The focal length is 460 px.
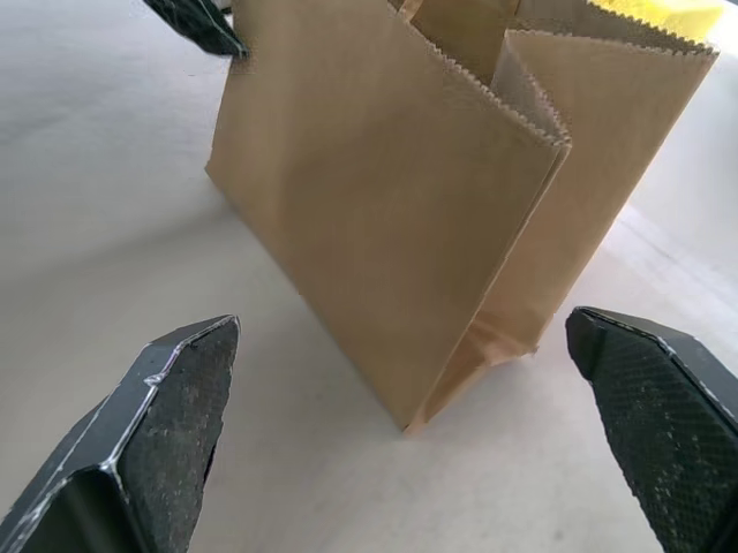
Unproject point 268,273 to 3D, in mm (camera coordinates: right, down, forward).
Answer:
(-53, -2, 254)

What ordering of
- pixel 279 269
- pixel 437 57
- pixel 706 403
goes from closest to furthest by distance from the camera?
pixel 706 403
pixel 437 57
pixel 279 269

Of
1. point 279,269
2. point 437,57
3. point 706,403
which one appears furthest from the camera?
point 279,269

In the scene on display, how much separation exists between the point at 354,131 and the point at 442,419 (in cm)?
13.4

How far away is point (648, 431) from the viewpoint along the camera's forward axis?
0.075 m

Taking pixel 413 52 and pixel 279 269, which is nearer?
pixel 413 52

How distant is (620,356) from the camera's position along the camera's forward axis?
3.30 inches

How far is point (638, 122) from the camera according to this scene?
144mm

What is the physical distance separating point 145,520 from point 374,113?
14.2 centimetres

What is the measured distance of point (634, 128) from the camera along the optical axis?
146mm

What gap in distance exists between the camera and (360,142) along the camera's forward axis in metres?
0.173

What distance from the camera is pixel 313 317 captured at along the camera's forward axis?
9.44 inches

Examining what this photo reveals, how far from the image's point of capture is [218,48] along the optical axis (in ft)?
0.736

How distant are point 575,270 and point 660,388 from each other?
0.125 meters

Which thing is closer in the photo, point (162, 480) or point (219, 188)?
point (162, 480)

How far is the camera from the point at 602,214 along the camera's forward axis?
0.557 feet

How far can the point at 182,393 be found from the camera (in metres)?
0.073

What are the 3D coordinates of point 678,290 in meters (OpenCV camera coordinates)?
(0.203, 0.009, 0.291)

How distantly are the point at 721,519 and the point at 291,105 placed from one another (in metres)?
0.197

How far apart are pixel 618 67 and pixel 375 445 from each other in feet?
0.549

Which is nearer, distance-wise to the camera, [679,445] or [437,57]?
[679,445]

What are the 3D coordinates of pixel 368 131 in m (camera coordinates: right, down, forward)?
(0.002, -0.054, 0.168)
